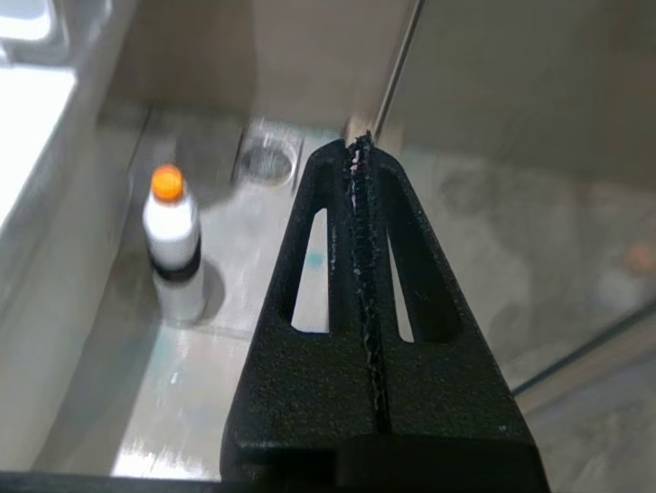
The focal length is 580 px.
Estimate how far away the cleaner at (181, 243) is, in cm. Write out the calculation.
True size ≈ 5.4 cm
Edges: (148, 247), (199, 241)
Size in pixels = sqrt((199 - 148)^2 + (247 - 241)^2) = 51 px
Depth = focal length * true size / size in pixels = 580 * 5.4 / 51 = 61.4 cm
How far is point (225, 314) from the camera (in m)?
0.786
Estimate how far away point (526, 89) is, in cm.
83.2
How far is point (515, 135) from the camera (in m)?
0.912
